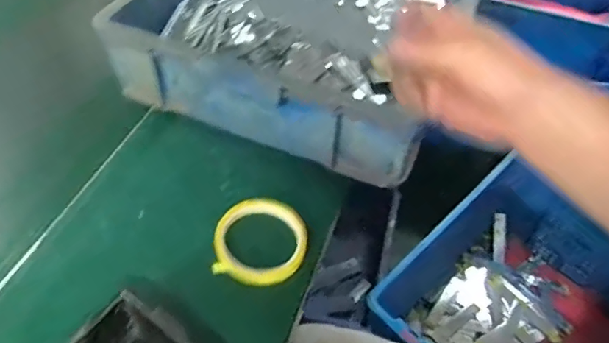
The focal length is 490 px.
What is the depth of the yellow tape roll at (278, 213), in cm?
51.3
